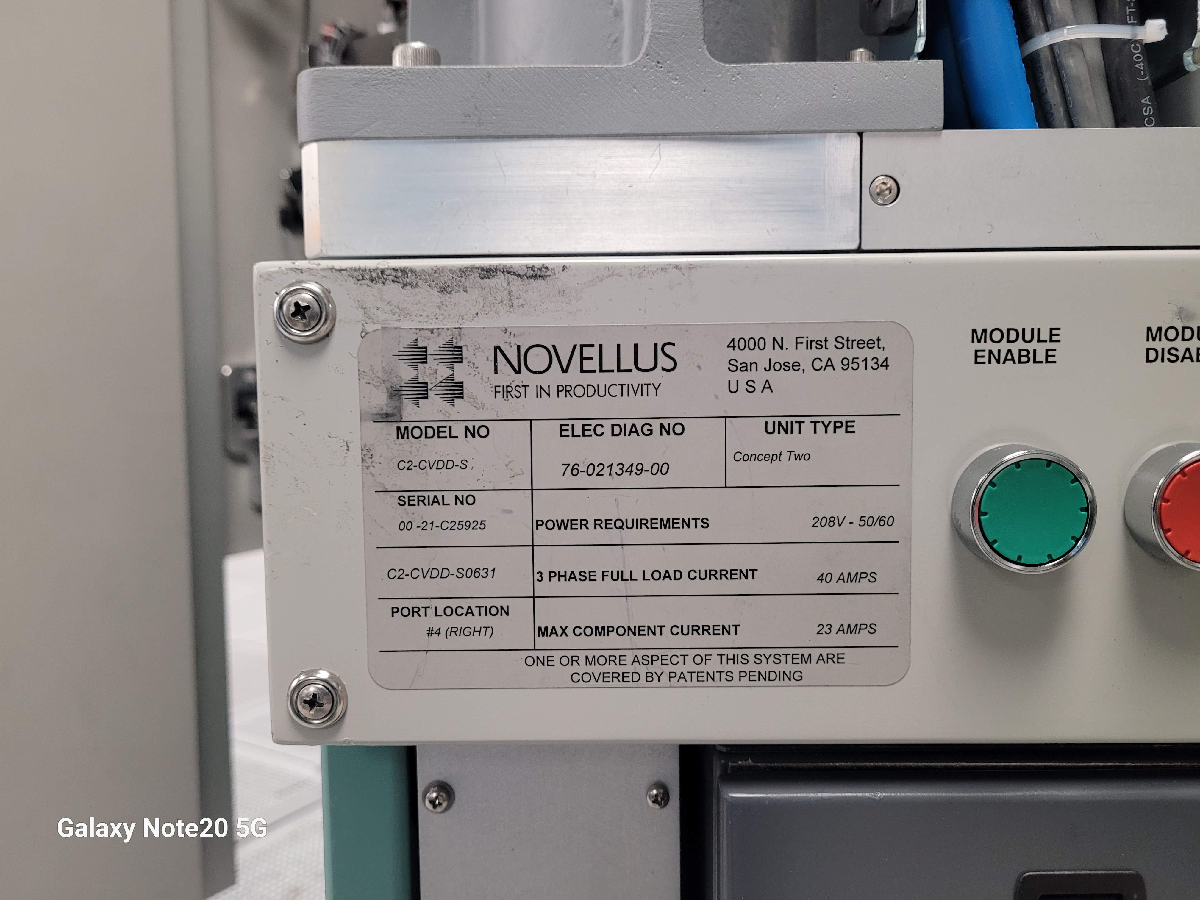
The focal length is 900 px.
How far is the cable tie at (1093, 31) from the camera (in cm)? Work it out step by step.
Endpoints: (1021, 45), (1166, 28)
Actual size ≈ 4.2 cm
Size in pixels = √((1166 - 1021)² + (45 - 28)²) = 146 px
Distance from the camera = focal length × actual size / size in pixels = 900 × 4.2 / 146 = 25.9 cm
